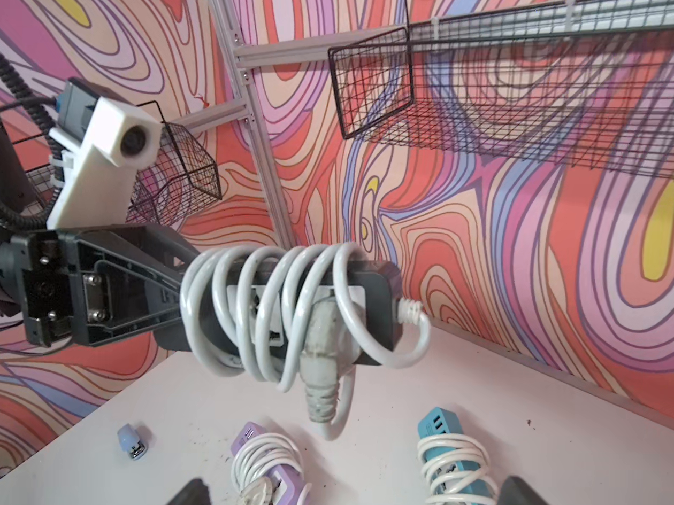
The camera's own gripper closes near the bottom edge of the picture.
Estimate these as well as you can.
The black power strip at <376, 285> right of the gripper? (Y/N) Y
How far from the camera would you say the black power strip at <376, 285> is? 18.4 cm
